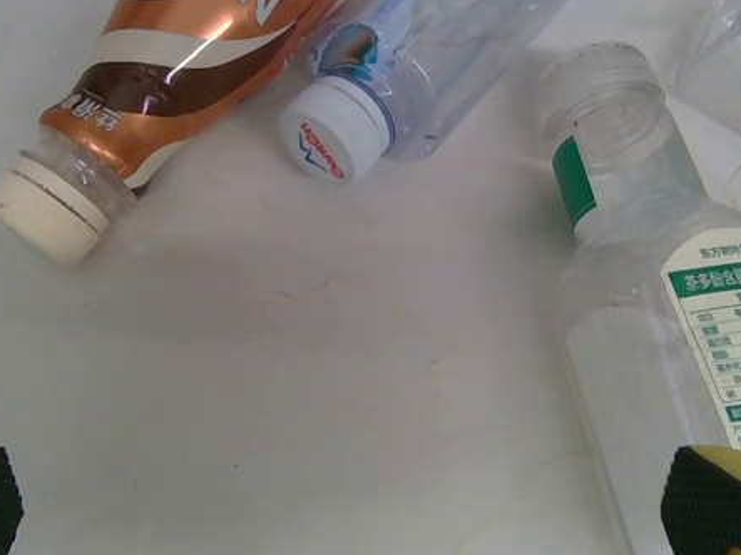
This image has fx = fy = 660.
1. With x growing to the right, is centre_x minus the green-labelled bottle at (726,338)'s x greater than zero?
no
2. Looking at this photo, which side of the brown bottle at (233,4) holds the green-labelled bottle at (726,338), right or left?
right
